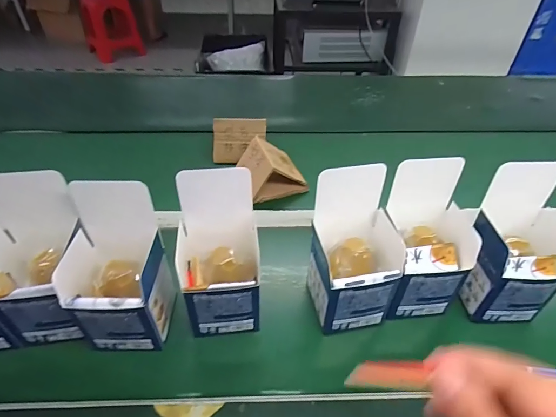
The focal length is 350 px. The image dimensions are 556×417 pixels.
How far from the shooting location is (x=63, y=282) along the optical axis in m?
0.360

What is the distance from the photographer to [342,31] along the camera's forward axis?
2.006m

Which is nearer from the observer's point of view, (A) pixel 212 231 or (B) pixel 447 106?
(A) pixel 212 231

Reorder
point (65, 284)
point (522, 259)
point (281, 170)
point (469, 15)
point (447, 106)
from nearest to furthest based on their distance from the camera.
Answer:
point (65, 284), point (522, 259), point (281, 170), point (447, 106), point (469, 15)

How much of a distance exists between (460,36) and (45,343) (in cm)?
232.3

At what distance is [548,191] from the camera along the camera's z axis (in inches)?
16.42

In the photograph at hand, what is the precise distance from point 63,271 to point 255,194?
324mm

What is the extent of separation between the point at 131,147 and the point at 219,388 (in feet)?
2.658

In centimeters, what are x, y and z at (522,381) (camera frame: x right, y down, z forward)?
(12.9, 9.1, 18.5)

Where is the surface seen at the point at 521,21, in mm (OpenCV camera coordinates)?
(1328, -1017, 1911)

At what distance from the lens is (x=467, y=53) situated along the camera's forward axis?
2027 mm

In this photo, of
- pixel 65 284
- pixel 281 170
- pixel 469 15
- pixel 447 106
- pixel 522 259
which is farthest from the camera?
pixel 469 15

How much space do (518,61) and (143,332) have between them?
2465mm

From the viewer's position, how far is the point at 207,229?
0.410 metres

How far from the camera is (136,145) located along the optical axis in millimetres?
1029

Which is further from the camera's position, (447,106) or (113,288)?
(447,106)

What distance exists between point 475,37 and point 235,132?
1.918 m

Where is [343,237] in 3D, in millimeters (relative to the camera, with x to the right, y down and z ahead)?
(81, 36, 436)

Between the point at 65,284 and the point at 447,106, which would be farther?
the point at 447,106

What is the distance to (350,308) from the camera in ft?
1.325

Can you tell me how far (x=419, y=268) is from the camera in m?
0.416

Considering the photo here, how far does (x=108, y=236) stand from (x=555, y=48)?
8.241 feet

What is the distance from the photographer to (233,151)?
0.686m
